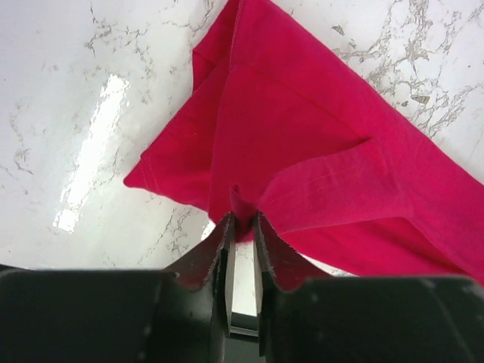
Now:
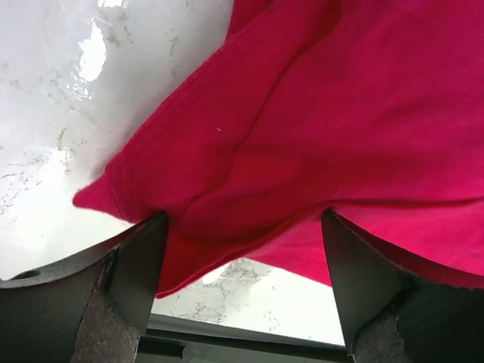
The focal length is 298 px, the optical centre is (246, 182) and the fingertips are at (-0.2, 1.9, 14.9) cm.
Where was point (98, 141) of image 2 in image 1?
[134, 152]
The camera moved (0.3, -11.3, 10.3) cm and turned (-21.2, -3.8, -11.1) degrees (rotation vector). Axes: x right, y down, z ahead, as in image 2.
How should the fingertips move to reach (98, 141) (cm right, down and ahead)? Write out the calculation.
Match in image 1: (134, 152)
Lens distortion: small
Without the rotation = (134, 152) rotated by (21.2, 3.8, 11.1) degrees = (163, 11)
Parallax in y = 11 - 141 = -130 px
Pixels from centre = 11 - 182 = -171 px
Depth = (focal length * move down - pixels from centre * move ahead) / parallax = (298 * (-11.3) - (-171) * 10.3) / (-130) = (-3367.4 - (-1761.3)) / (-130) = -1606.1 / (-130) = 12.4 cm
Right of the camera = (x - centre x) * depth / focal length = (98 - 246) * 12.4 / 298 = -6.2 cm
Down from the camera = (y - centre y) * depth / focal length = (141 - 182) * 12.4 / 298 = -1.7 cm
From the fingertips = (right, down, depth) - fingertips = (-6.2, -1.7, 12.4) - (-0.2, 1.9, 14.9) = (-6.0, -3.6, -2.5) cm
If I closed now, would that point be between the fingertips? no
